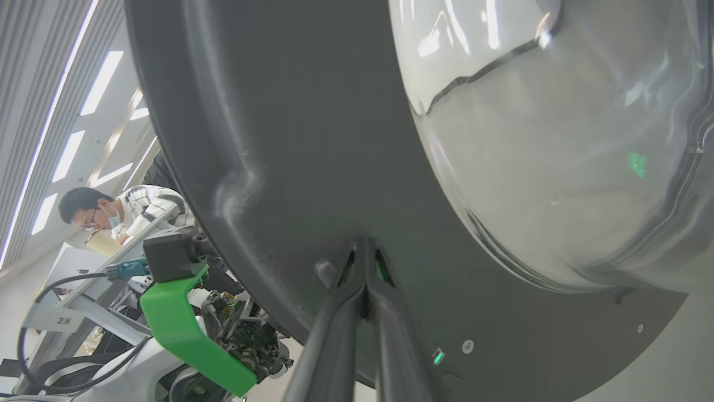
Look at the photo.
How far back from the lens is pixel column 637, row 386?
I'd estimate 347 mm.
